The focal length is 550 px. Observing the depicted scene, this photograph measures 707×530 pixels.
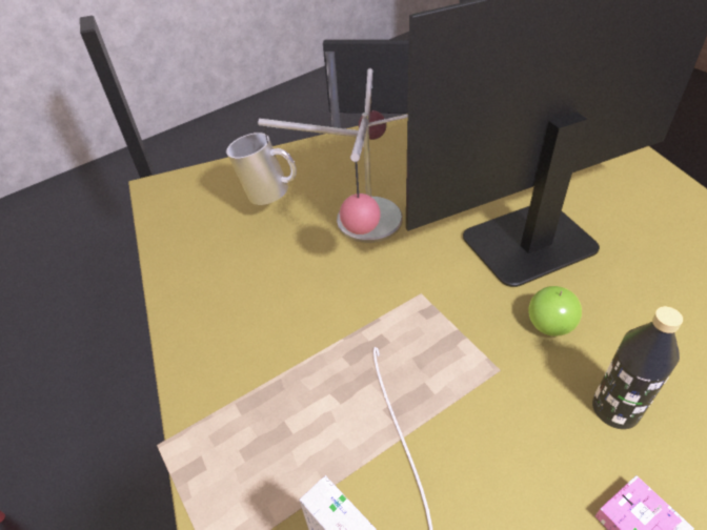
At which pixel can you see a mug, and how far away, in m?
(260, 168), 1.011 m

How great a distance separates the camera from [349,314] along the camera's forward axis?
3.122 ft

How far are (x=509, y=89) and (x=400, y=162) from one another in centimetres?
50.3

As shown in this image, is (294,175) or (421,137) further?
(294,175)

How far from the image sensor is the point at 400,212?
3.647 feet

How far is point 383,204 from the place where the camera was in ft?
3.718

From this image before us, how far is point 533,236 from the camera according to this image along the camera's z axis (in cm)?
98.6

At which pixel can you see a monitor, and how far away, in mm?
(533, 109), 812 mm

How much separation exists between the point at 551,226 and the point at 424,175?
0.323 metres

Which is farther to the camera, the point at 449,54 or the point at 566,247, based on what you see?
the point at 566,247

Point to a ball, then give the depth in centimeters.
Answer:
(360, 213), 85.7 centimeters

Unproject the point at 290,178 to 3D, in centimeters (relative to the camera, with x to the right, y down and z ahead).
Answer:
(-11.9, -16.6, 104.8)

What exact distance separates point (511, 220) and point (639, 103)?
0.304 m

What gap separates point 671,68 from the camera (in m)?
0.883

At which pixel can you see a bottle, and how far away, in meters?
(639, 370), 0.679 meters

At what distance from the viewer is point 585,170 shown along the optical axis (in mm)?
1199

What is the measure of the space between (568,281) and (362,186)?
1.568 feet

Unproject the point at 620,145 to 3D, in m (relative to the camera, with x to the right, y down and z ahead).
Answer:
(0.478, -0.214, 0.961)

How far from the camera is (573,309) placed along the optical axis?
84.7 cm

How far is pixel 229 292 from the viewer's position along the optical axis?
1.003 m
